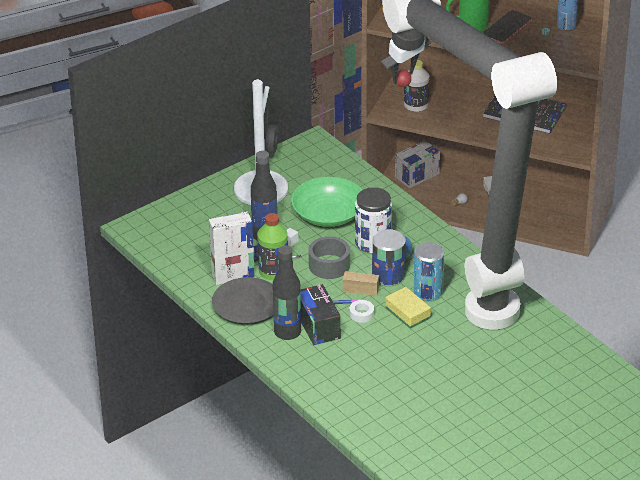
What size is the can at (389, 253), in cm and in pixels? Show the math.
Actual size ≈ 12.7 cm
Endpoints: (389, 229), (389, 285)
Apparent size = 285 - 229 = 56 px
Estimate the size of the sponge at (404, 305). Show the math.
Actual size ≈ 9.5 cm
Endpoints: (391, 294), (423, 320)
Apparent size = sqrt((423 - 391)^2 + (320 - 294)^2) = 41 px
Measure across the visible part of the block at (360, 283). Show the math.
Actual size ≈ 7.9 cm
Endpoints: (343, 281), (378, 285)
Apparent size = sqrt((378 - 343)^2 + (285 - 281)^2) = 35 px
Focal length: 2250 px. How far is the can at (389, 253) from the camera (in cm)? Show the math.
Depth = focal length * actual size / apparent size = 2250 * 12.7 / 56 = 510.3 cm
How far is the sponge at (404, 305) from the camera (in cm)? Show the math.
Depth = focal length * actual size / apparent size = 2250 * 9.5 / 41 = 521.3 cm
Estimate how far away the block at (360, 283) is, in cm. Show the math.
Depth = focal length * actual size / apparent size = 2250 * 7.9 / 35 = 507.9 cm
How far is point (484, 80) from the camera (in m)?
6.37
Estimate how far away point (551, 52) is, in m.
5.98
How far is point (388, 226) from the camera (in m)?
5.11
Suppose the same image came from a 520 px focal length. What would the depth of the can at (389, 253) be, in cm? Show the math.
Depth = focal length * actual size / apparent size = 520 * 12.7 / 56 = 117.9 cm
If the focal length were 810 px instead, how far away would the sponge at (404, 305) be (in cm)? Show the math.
Depth = focal length * actual size / apparent size = 810 * 9.5 / 41 = 187.7 cm
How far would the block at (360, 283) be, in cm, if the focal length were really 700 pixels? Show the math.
Depth = focal length * actual size / apparent size = 700 * 7.9 / 35 = 158.0 cm
